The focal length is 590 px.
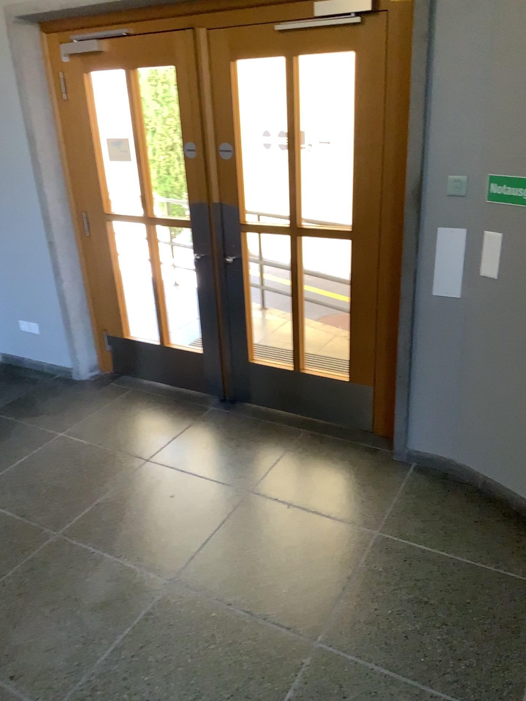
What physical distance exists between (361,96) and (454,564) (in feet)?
7.25

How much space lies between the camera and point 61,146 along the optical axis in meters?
3.85

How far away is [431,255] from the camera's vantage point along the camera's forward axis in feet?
9.29

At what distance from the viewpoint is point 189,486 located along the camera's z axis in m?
3.19

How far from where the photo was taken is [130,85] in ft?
11.5

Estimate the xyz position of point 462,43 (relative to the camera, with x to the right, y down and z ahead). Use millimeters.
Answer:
(823, -1266, 2437)

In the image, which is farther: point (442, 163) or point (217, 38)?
point (217, 38)

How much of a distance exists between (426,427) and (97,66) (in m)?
2.87

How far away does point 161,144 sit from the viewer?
3563mm

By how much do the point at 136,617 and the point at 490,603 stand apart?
142 cm

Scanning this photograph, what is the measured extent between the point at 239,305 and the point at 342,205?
949 millimetres

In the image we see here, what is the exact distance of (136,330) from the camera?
4.32 m

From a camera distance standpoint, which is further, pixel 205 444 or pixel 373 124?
pixel 205 444

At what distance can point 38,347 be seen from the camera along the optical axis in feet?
15.2

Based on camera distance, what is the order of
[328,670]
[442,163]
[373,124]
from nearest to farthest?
1. [328,670]
2. [442,163]
3. [373,124]

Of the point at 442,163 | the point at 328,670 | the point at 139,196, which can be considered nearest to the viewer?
the point at 328,670

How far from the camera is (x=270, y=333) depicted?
4.75 m

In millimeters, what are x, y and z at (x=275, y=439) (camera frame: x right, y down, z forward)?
(77, 536, 3587)

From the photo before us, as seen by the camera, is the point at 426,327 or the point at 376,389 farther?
the point at 376,389

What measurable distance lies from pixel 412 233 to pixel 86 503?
7.14 ft

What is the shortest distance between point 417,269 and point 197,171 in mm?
1437

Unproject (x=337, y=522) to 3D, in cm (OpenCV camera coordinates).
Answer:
(36, 83, 287)

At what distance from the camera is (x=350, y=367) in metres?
3.51
